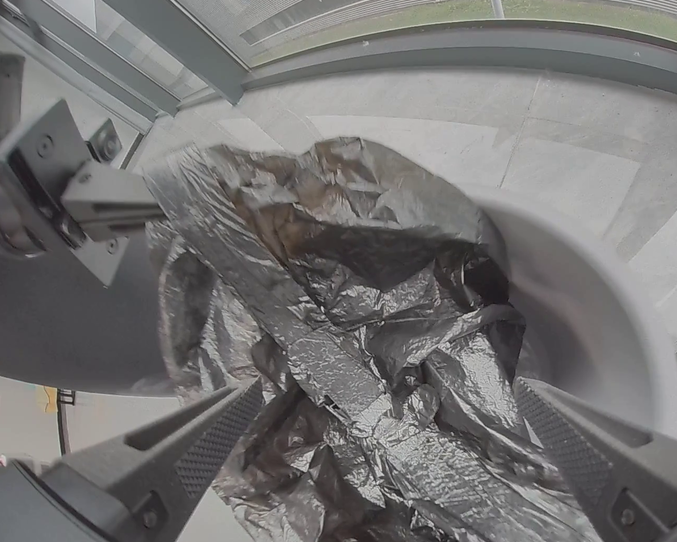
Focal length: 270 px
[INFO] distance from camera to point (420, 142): 42.8 centimetres
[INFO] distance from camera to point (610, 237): 22.4 centimetres
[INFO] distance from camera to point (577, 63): 25.7 centimetres
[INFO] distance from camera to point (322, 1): 49.5 centimetres
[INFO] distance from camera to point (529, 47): 29.3 centimetres
